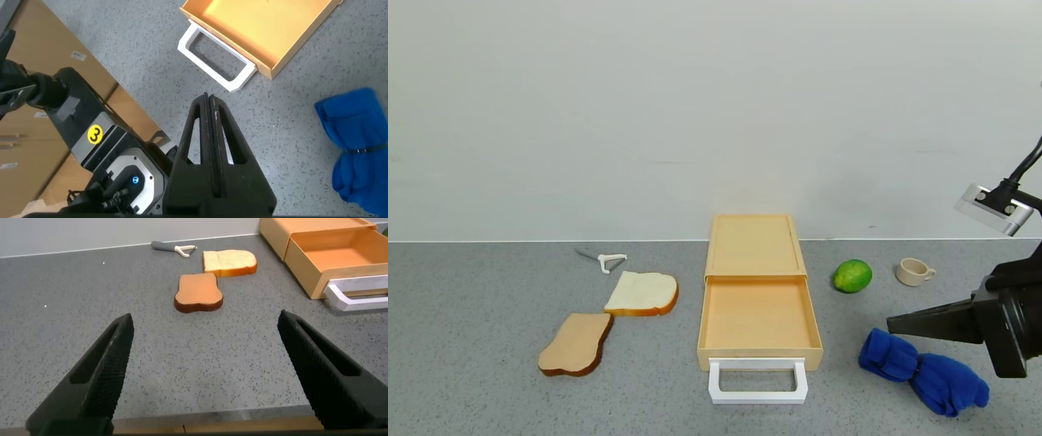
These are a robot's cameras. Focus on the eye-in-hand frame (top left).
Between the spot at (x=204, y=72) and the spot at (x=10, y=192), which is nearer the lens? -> spot at (x=204, y=72)
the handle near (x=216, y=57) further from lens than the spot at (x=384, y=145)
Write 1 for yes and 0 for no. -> 1
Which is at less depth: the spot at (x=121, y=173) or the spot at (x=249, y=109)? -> spot at (x=249, y=109)
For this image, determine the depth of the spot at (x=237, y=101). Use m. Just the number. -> 0.349
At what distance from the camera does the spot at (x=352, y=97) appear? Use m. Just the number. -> 0.243
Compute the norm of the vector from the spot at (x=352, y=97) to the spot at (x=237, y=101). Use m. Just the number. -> 0.160
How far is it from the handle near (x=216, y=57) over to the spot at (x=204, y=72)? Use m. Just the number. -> 0.037
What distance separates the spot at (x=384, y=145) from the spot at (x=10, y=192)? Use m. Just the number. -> 2.004
